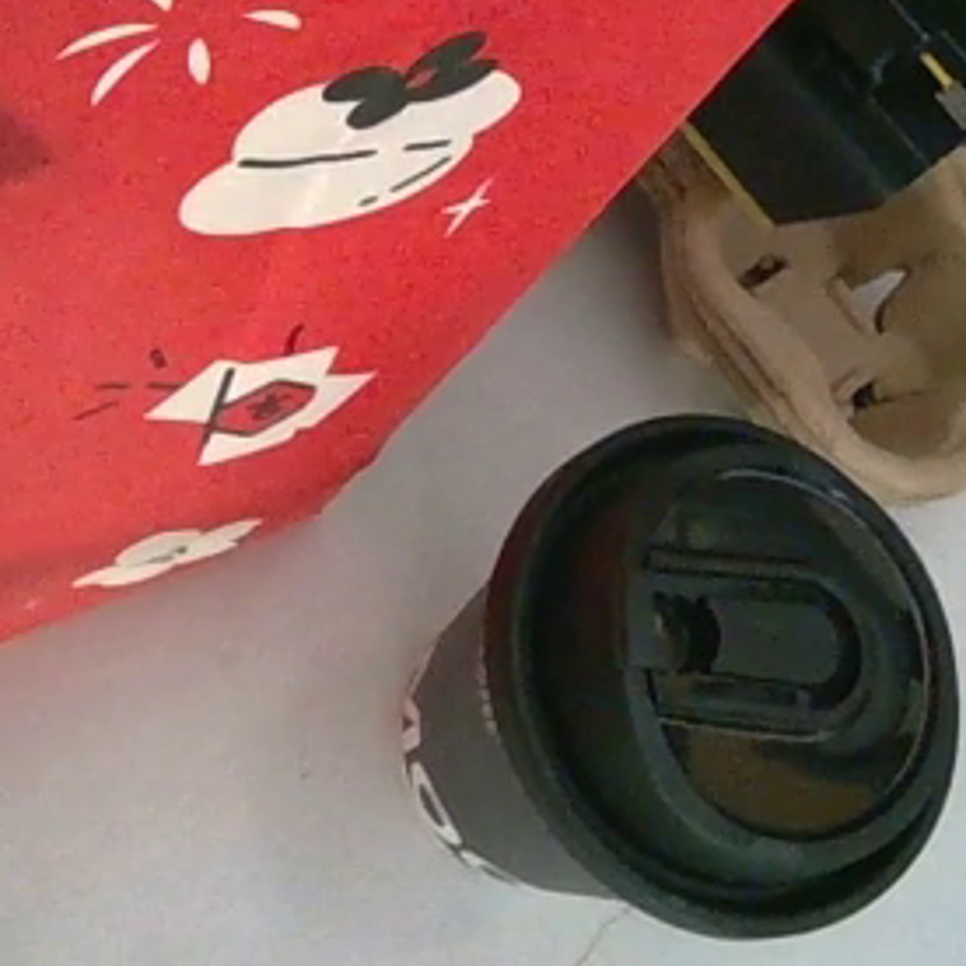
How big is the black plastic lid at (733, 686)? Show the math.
Actual size ≈ 8.5 cm
Edges: (630, 433), (828, 919)
Size in the image = √((828 - 630)² + (919 - 433)²) = 525 px
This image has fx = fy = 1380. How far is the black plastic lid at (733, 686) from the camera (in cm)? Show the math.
Depth = focal length · actual size / size in the image = 1380 · 8.5 / 525 = 22.3 cm
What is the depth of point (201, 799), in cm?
30.0
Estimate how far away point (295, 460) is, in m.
0.25
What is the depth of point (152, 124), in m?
0.12
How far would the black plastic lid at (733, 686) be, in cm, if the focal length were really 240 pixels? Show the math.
Depth = focal length · actual size / size in the image = 240 · 8.5 / 525 = 3.9 cm
